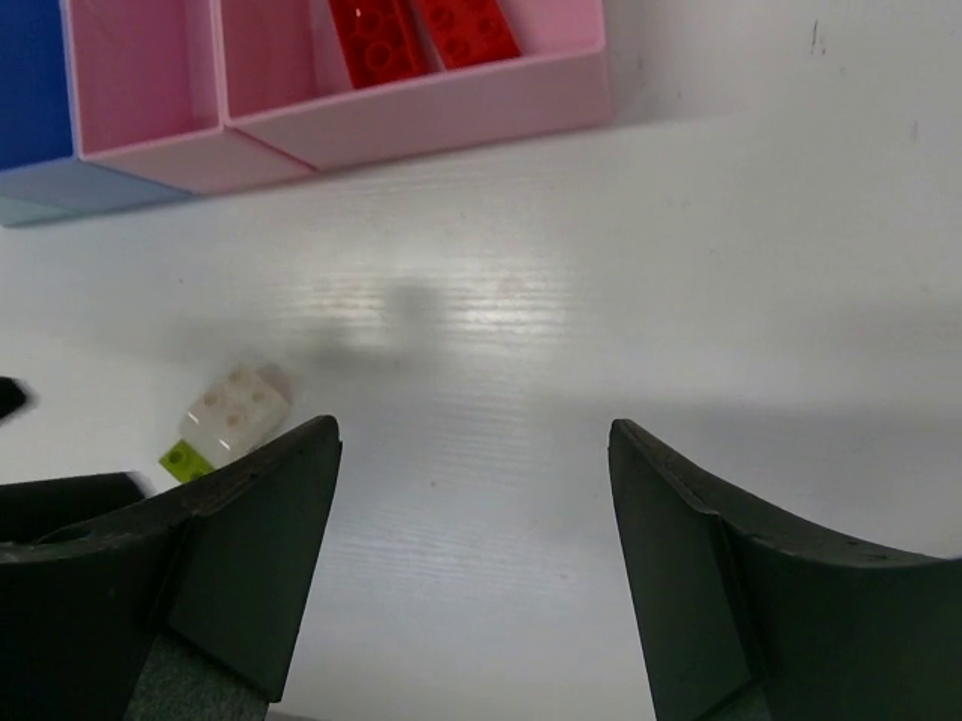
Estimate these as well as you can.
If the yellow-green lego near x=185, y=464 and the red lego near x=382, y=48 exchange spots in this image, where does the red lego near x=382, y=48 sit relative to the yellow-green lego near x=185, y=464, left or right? left
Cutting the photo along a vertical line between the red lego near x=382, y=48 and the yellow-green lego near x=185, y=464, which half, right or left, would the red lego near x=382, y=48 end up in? right
